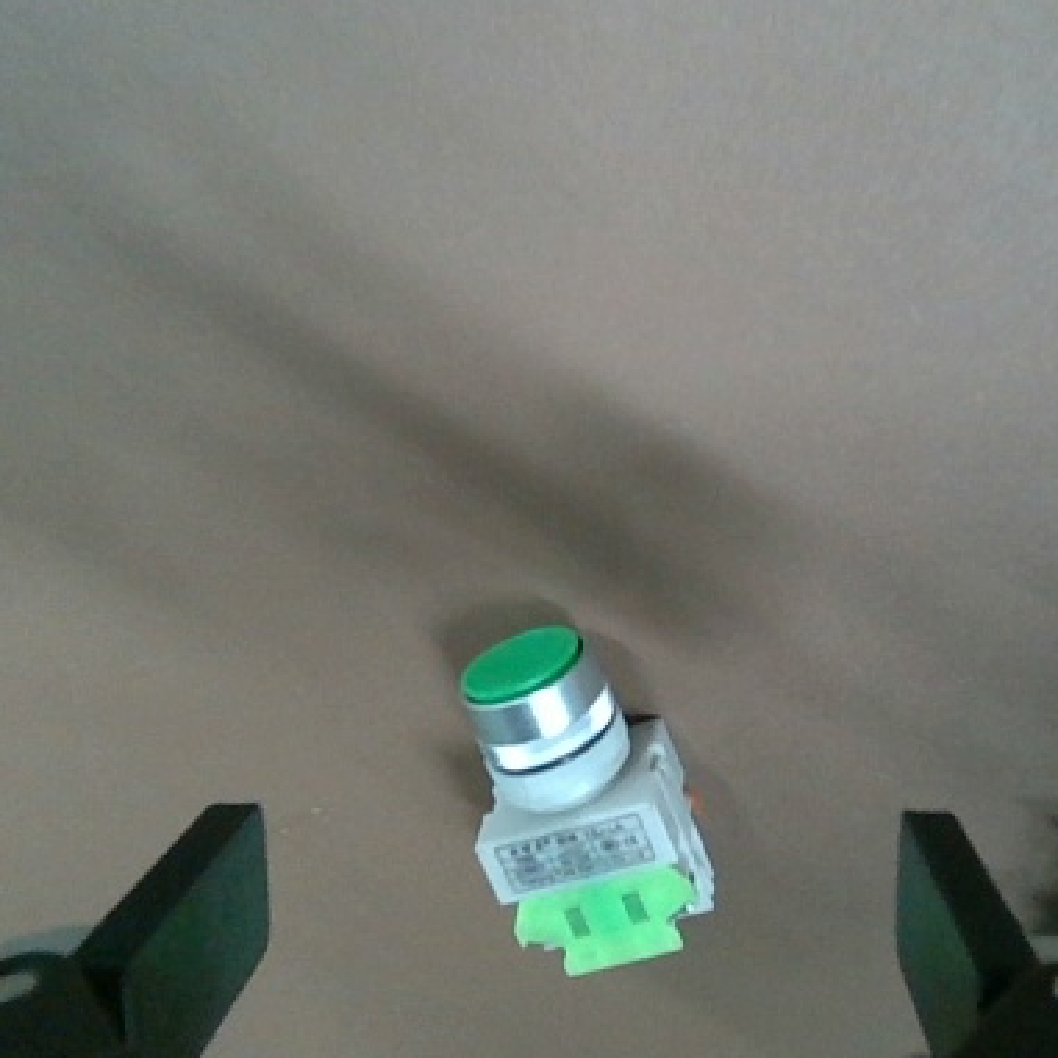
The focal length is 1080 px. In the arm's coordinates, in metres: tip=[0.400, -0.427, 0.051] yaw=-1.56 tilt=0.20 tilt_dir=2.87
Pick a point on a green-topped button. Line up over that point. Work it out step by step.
Green-topped button: at (523, 665)
Spot straight below the gripper: (607, 755)
Gap right in the image ≈ -0.016 m
Gap up in the image ≈ 0.015 m
Image right, in the arm's axes = (cos(yaw), sin(yaw)) = (cos(-1.56), sin(-1.56)) = (0.011, -1.000)
Image up, in the arm's axes = (-sin(yaw), cos(yaw)) = (1.000, 0.011)
Move = gap right × image right + gap up × image up = -0.016 × (0.011, -1.000) + 0.015 × (1.000, 0.011) = (0.015, 0.016) m
Target = tip + move = (0.400, -0.427) + (0.015, 0.016) = (0.415, -0.411) m
Distance to move = √(0.015² + 0.016²) = 0.022 m
Lined up before the move (within 0.02 m)? 0.022 ≥ 0.02, so no
